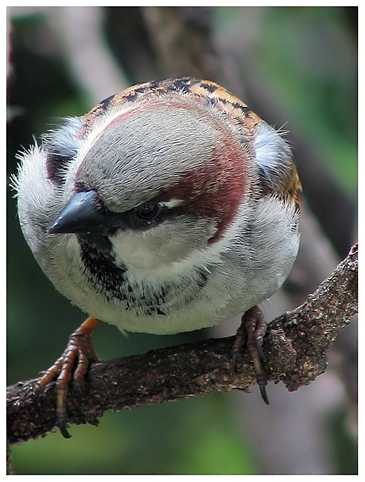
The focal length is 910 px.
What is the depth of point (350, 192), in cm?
25.3
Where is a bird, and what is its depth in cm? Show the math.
Position in the image: (162, 217)
Edge pixels: (57, 287), (282, 137)
Apparent size = sqrt((282 - 57)^2 + (287 - 137)^2) = 270 px
Physical size: about 6.0 cm
Distance from the camera = focal length * physical size / apparent size = 910 * 6.0 / 270 = 20.2 cm
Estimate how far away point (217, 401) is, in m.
0.25
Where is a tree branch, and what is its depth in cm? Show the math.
Position in the image: (199, 363)
Edge pixels: (9, 426), (354, 313)
Apparent size = sqrt((354 - 9)^2 + (426 - 313)^2) = 363 px
Physical size: about 8.4 cm
Distance from the camera = focal length * physical size / apparent size = 910 * 8.4 / 363 = 21.1 cm
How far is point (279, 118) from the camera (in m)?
0.26
